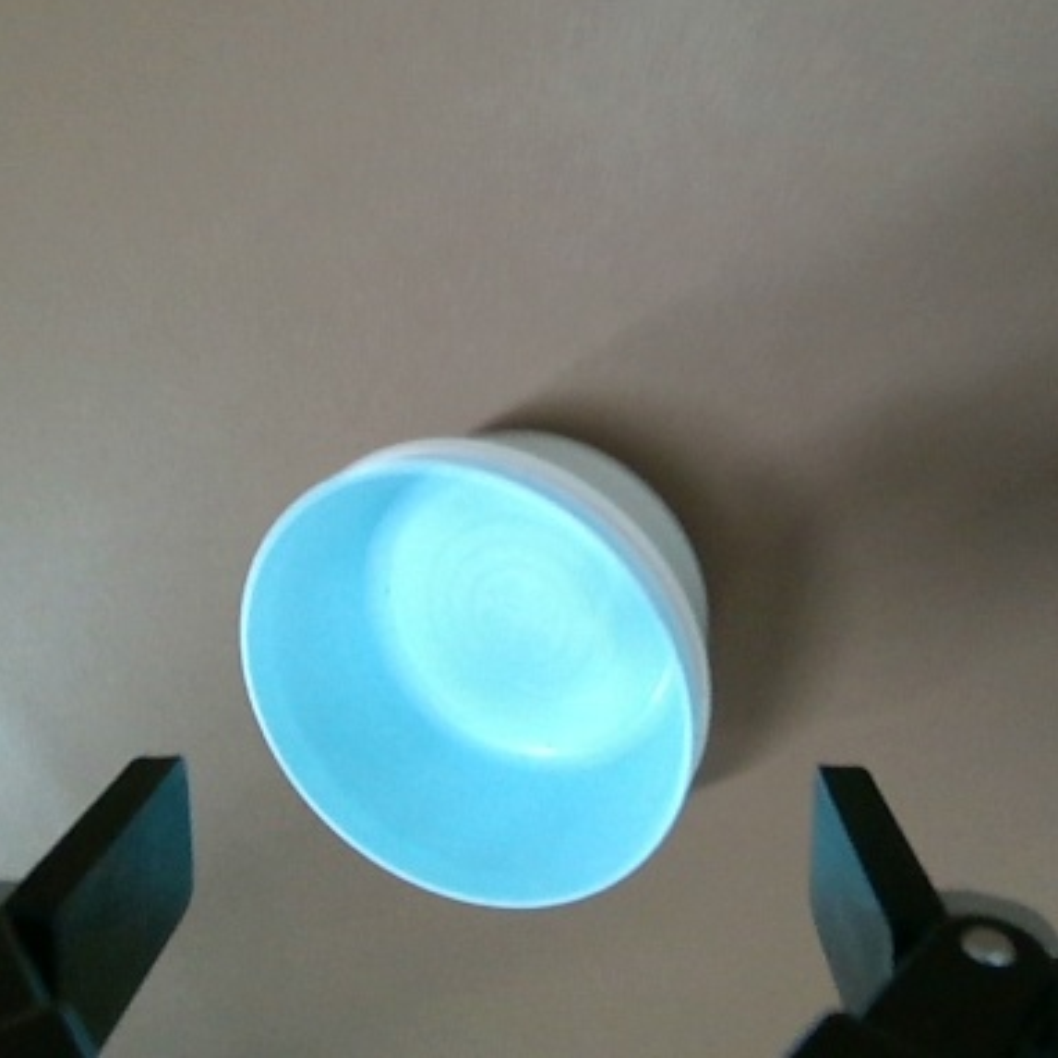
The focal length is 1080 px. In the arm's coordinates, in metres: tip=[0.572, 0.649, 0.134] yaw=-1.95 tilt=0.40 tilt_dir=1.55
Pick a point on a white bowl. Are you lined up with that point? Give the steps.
White bowl: pixel (663, 563)
Going straight down, the gripper lands at: (722, 502)
Offset right in the picture ≈ -0.004 m
Offset up in the picture ≈ -0.001 m
Picture right, in the arm's axes = (cos(yaw), sin(yaw)) = (cos(-1.95), sin(-1.95)) = (-0.370, -0.929)
Picture up, in the arm's axes = (-sin(yaw), cos(yaw)) = (0.929, -0.370)
Move = offset right * picture right + offset up * picture up = -0.004 * (-0.370, -0.929) + (-0.001) * (0.929, -0.370) = (0.001, 0.004) m
Goal = tip + move = (0.572, 0.649) + (0.001, 0.004) = (0.573, 0.653) m
Distance to move = sqrt(0.001^2 + 0.004^2) = 0.004 m
Lined up (within 0.02 m)? 0.004 < 0.02, so yes
